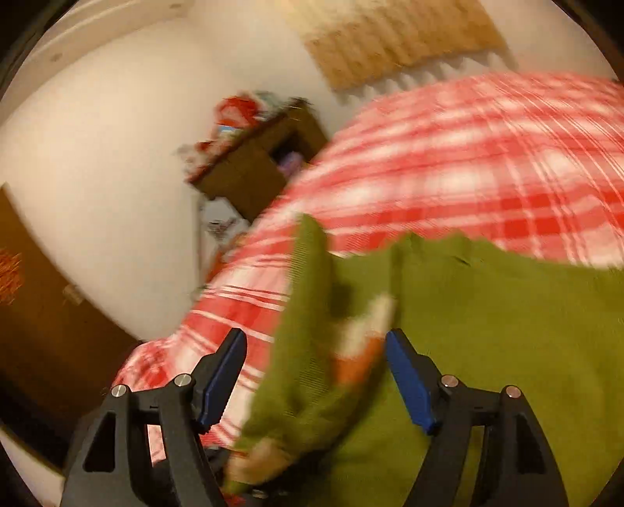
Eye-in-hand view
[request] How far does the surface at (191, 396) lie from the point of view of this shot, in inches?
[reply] I'd say 2.7 in.
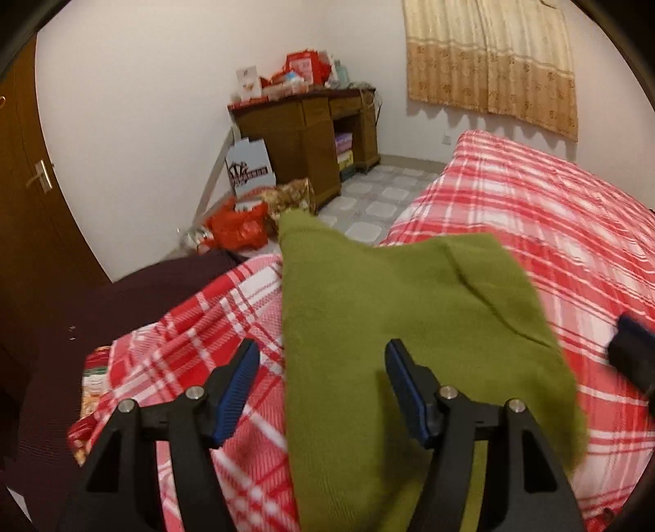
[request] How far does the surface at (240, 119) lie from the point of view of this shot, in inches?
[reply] I'd say 53.5 in.
